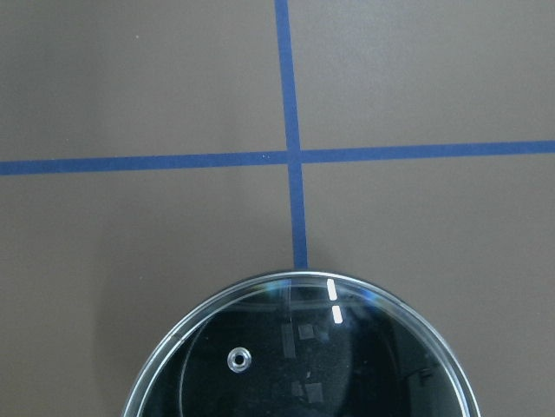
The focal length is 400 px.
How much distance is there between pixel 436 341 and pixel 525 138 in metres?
0.187

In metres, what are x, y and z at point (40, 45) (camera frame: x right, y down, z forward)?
(-0.174, -0.121, 0.294)

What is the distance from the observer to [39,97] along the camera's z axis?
0.290 m

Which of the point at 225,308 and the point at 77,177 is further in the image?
the point at 77,177

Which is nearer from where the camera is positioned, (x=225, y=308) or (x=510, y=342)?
(x=225, y=308)

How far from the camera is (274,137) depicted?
298 mm

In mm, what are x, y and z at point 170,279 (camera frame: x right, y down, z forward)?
(-75, 48, 282)

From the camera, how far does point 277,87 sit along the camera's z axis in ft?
0.991

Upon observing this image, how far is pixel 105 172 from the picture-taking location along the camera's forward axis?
0.287 metres

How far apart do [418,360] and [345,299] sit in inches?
2.09

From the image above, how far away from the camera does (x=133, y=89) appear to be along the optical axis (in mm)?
295

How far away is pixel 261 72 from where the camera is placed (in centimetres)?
30.2

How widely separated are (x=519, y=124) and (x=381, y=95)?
0.110m

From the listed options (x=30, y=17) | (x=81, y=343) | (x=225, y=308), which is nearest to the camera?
(x=225, y=308)

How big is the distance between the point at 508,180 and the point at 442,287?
0.097 meters

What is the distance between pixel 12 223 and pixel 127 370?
0.426 feet

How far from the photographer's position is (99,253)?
28.1 centimetres

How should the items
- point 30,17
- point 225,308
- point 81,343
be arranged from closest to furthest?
point 225,308 < point 81,343 < point 30,17

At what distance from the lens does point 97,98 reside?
29.3cm

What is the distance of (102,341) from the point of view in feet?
0.902

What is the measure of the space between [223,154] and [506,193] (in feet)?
0.704

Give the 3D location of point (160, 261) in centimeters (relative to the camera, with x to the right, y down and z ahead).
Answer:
(-8.2, 3.6, 28.3)

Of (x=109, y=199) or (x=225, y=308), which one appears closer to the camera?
(x=225, y=308)
